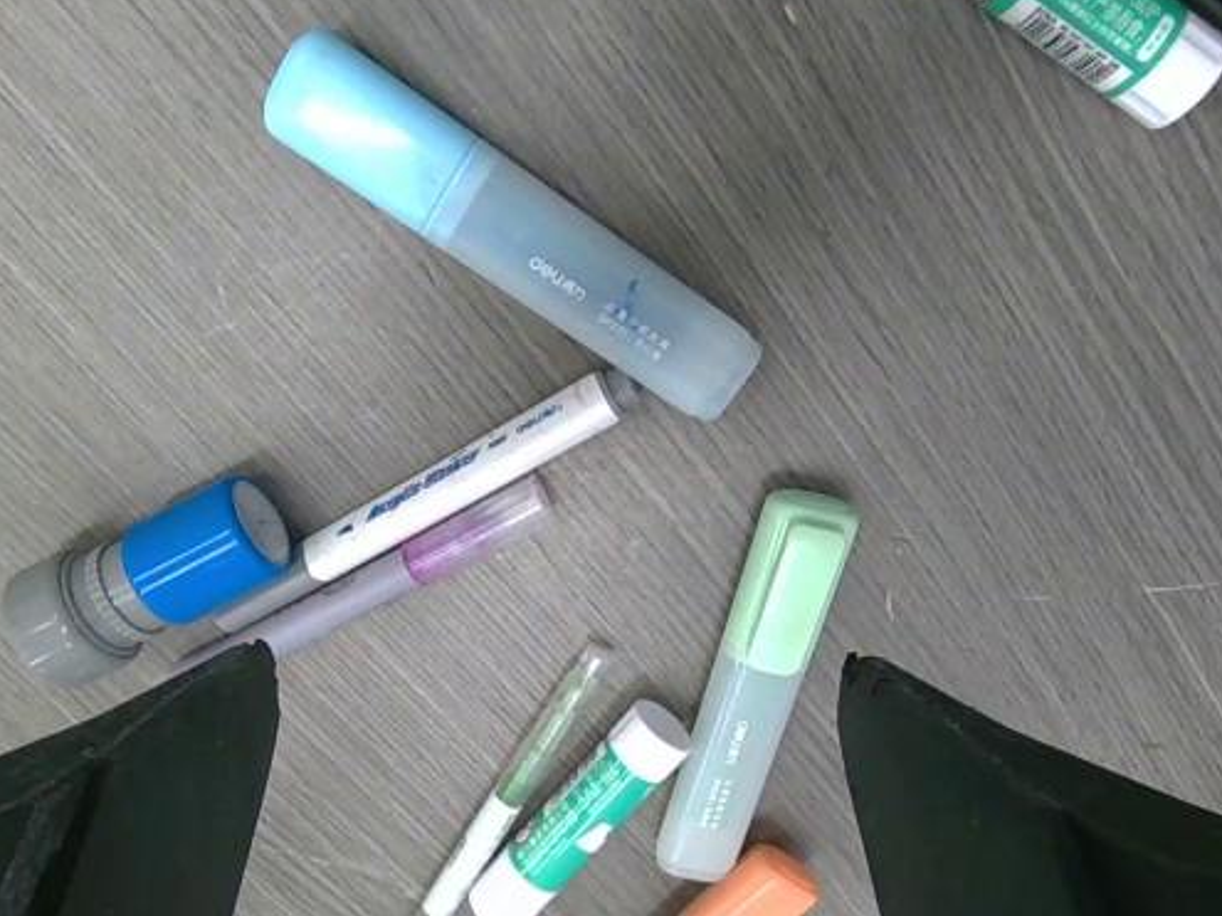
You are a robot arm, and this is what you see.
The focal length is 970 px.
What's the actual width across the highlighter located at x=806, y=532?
2.2 cm.
